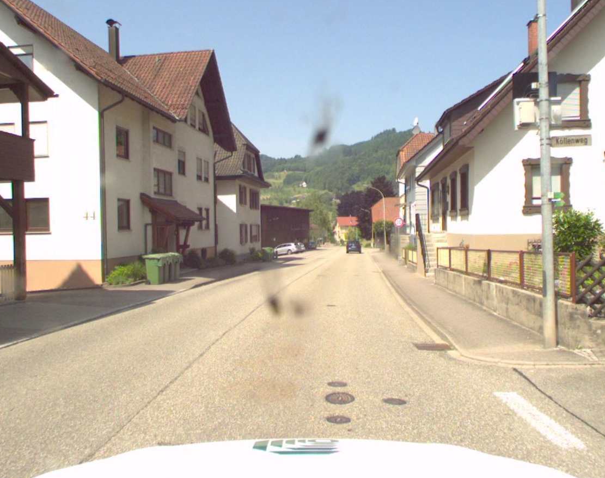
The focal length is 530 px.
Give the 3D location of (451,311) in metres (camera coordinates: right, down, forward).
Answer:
(3.02, 1.47, 10.87)

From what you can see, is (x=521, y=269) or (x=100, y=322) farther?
(x=100, y=322)

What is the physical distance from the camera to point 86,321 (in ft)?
36.0

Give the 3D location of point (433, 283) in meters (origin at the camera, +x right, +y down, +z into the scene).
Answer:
(4.30, 1.44, 17.57)

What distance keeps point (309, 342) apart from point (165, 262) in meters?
12.4

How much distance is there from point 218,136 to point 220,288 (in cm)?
1717

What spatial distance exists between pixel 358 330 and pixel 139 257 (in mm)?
15428

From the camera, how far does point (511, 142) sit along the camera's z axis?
15928 mm

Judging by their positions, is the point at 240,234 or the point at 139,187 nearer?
the point at 139,187

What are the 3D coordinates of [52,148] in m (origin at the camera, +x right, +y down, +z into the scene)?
(-9.31, -3.29, 19.27)

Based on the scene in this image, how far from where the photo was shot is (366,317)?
426 inches

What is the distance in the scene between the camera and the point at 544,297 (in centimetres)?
723

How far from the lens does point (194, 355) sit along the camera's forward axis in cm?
707

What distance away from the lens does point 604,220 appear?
16.1m

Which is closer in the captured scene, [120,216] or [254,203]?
[120,216]

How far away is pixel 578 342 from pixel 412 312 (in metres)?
4.91

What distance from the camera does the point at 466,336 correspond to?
8230 mm

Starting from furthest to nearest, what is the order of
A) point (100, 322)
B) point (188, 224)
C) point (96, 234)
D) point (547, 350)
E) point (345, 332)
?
point (188, 224) > point (96, 234) > point (100, 322) > point (345, 332) > point (547, 350)

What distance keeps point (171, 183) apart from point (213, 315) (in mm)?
15586

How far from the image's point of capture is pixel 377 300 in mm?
14013

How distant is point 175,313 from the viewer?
11718mm

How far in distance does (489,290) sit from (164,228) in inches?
608

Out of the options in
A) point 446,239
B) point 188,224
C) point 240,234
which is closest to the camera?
point 446,239
